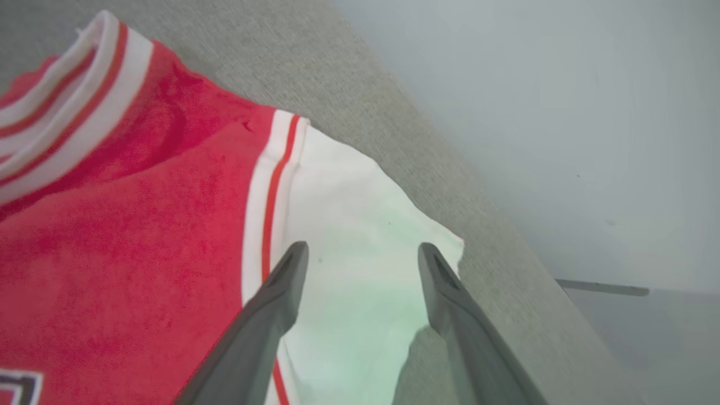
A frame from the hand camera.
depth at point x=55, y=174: 12.7 cm
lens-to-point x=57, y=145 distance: 12.7 cm
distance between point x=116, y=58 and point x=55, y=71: 2.9 cm
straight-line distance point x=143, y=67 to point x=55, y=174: 6.9 cm
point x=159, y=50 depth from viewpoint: 15.2 cm
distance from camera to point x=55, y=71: 13.2 cm
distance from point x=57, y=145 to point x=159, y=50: 7.1 cm
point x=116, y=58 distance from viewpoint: 14.2 cm
